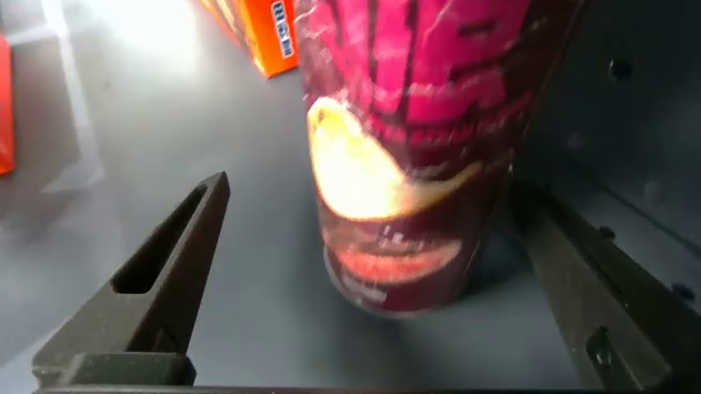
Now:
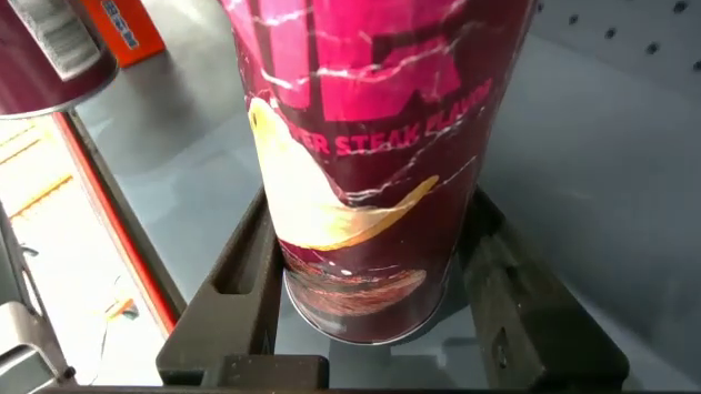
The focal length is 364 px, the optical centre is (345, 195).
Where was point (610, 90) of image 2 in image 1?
out of view
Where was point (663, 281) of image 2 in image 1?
out of view
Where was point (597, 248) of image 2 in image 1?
out of view
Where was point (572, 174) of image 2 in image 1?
out of view
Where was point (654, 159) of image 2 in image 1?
out of view
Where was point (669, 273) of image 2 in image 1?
out of view
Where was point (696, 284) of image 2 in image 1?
out of view
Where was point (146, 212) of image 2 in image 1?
out of view
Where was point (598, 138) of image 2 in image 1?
out of view
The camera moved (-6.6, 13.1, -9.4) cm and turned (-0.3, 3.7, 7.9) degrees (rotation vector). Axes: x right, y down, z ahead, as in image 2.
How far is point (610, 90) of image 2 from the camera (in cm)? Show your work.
Match in image 1: out of view, so can't triangulate
Estimated depth ~ 23.0 cm
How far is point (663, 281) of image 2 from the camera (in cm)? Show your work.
Match in image 1: out of view, so can't triangulate
Estimated depth ~ 15.9 cm
